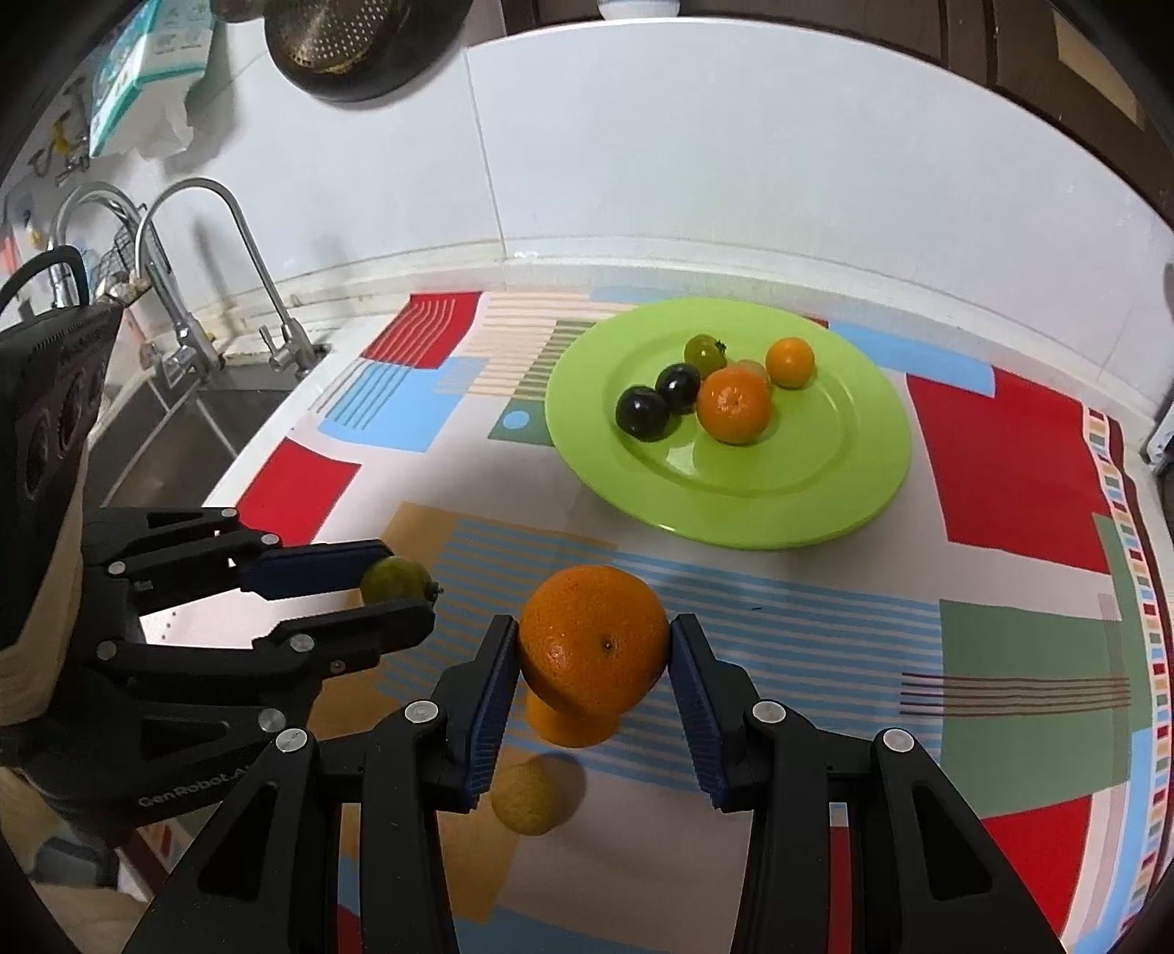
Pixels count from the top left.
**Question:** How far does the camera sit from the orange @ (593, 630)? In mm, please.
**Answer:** 103 millimetres

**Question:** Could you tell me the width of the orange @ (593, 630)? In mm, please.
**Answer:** 37 millimetres

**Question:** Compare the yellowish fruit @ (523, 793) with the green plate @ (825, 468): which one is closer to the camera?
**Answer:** the yellowish fruit

